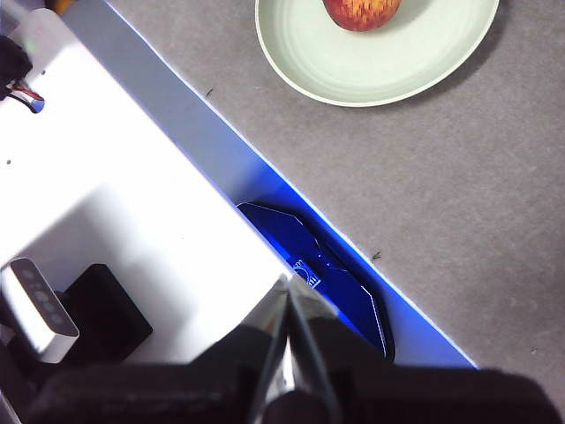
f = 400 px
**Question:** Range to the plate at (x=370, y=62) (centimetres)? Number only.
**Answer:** 34.2

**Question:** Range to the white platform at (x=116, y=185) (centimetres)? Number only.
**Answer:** 39.0

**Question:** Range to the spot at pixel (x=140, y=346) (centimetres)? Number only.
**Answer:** 36.2

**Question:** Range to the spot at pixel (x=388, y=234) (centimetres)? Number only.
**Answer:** 32.2

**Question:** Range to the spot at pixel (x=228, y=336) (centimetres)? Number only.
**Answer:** 9.1

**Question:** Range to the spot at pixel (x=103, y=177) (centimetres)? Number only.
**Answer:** 39.6

